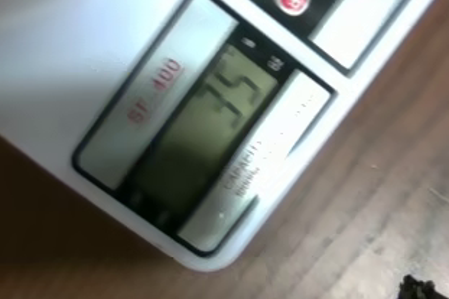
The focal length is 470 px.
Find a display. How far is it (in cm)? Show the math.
Position in the image: (175, 174)
Edge pixels: (156, 199), (254, 63)
Size in the image = √((254 − 156)² + (199 − 63)²) = 168 px
Physical size ≈ 5.2 cm
Depth = focal length × physical size / size in the image = 470 × 5.2 / 168 = 14.5 cm
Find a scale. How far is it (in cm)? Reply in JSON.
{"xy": [162, 26], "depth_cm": 14.1}
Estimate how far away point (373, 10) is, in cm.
14.4
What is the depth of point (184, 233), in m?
0.149
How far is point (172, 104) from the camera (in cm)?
14.4
